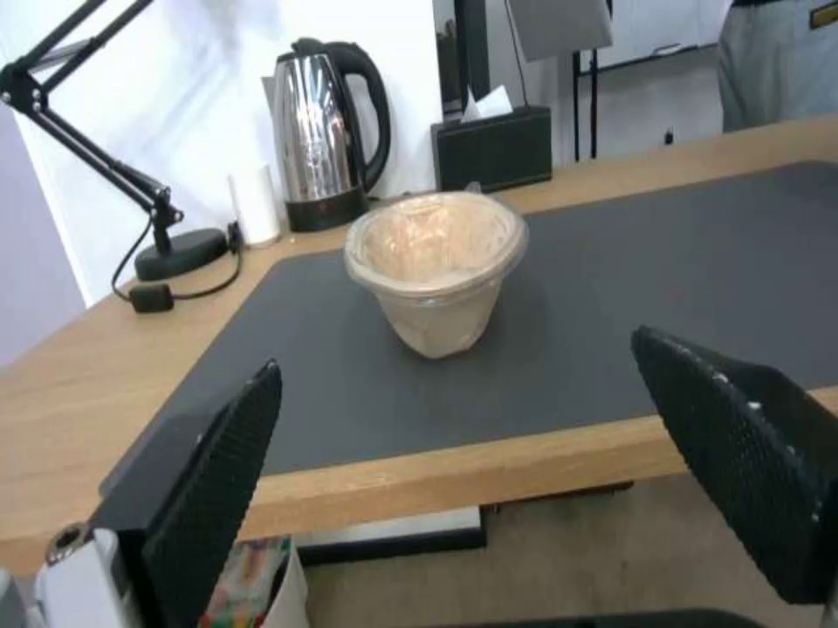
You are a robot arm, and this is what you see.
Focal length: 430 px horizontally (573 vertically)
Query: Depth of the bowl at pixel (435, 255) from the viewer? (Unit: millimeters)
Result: 410 millimeters.
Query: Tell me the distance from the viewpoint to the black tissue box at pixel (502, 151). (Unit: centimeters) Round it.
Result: 71 centimeters.
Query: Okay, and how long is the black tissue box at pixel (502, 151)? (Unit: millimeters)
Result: 202 millimeters.
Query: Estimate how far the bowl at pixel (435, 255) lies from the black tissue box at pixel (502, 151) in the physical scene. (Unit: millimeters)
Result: 361 millimeters.
